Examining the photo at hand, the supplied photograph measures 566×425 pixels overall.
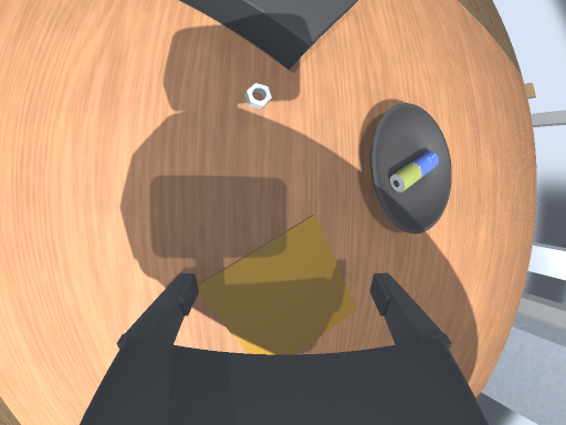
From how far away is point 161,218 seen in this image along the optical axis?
0.381 ft

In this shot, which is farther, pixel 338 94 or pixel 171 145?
pixel 338 94

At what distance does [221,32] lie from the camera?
0.376 feet

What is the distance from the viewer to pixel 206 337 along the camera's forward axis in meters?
0.129

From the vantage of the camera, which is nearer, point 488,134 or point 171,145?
point 171,145

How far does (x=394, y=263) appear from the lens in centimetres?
17.3

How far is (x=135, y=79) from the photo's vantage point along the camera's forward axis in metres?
0.102

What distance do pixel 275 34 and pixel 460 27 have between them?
346 millimetres

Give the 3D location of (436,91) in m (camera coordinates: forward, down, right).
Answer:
(0.180, -0.122, 0.154)

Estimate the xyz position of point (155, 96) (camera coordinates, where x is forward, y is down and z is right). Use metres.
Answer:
(0.108, -0.065, -0.072)

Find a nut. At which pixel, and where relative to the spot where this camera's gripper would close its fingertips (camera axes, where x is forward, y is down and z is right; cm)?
(262,92), offset (1.5, -10.5, -1.3)

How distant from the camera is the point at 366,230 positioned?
0.524 feet

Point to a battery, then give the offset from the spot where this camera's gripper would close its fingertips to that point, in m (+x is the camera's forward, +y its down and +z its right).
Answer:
(413, 172), offset (0.038, -0.064, 0.092)

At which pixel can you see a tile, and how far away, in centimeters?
[281,292], 14.0 centimeters

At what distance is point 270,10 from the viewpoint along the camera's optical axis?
0.092m

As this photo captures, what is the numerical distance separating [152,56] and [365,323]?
0.242 m

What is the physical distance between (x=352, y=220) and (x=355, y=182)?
26 millimetres

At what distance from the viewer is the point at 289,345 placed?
0.478 feet

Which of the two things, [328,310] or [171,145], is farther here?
[328,310]

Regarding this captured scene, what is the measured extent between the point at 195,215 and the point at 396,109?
0.477ft

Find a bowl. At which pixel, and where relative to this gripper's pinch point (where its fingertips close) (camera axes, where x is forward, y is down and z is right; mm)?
[398,151], offset (50, -82, 87)
